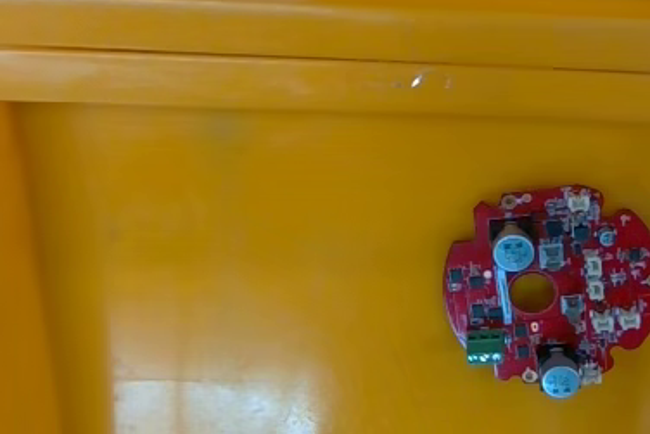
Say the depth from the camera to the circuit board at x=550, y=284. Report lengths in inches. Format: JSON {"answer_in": 11.4}
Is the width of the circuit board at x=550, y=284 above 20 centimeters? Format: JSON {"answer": false}
